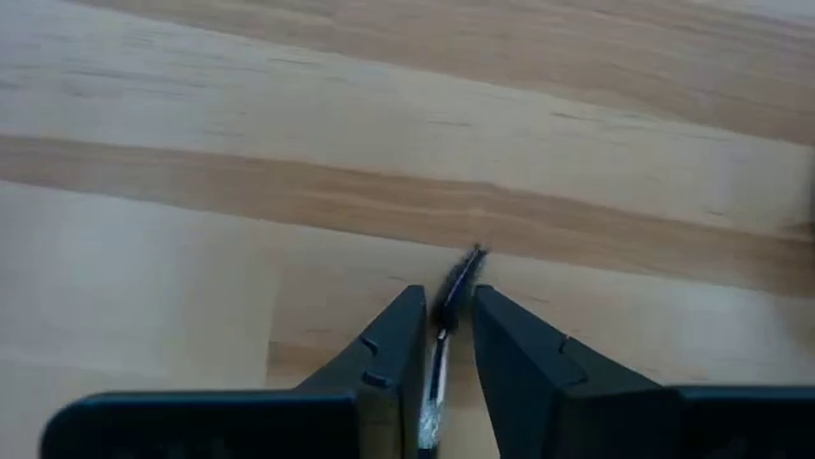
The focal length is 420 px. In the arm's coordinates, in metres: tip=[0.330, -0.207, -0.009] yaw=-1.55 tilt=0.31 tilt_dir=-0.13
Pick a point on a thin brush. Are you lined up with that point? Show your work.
Thin brush: pixel (453, 295)
Going straight down, the gripper lands at: (456, 301)
Offset right in the picture ~ 0.000 m
Offset up in the picture ~ 0.002 m
Picture right, in the arm's axes = (cos(yaw), sin(yaw)) = (cos(-1.55), sin(-1.55)) = (0.021, -1.000)
Picture up, in the arm's axes = (-sin(yaw), cos(yaw)) = (1.000, 0.021)
Move = offset right * picture right + offset up * picture up = 0.000 * (0.021, -1.000) + 0.002 * (1.000, 0.021) = (0.002, 0.000) m
Target = tip + move = (0.330, -0.207) + (0.002, 0.000) = (0.332, -0.207) m
Length of the move = sqrt(0.002**2 + 0.000**2) = 0.002 m
Lined up (within 0.02 m)? 0.002 < 0.02, so yes
